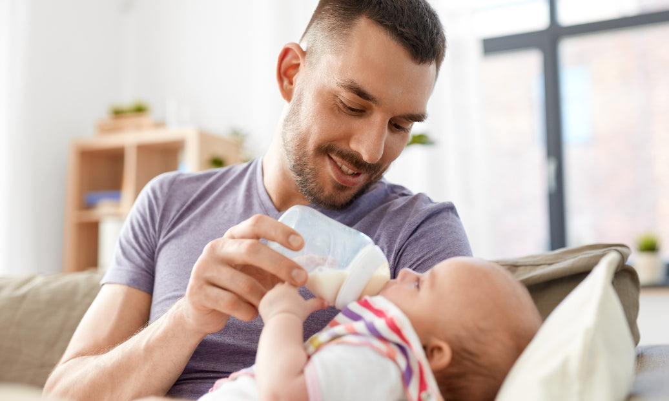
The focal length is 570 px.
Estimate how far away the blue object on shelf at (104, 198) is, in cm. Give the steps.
Edge pixels: (83, 200), (120, 197)
True size ≈ 23.0 cm
Apparent size = √((120 - 83)² + (200 - 197)²) = 37 px
Depth = focal length · true size / apparent size = 570 · 23.0 / 37 = 354.3 cm
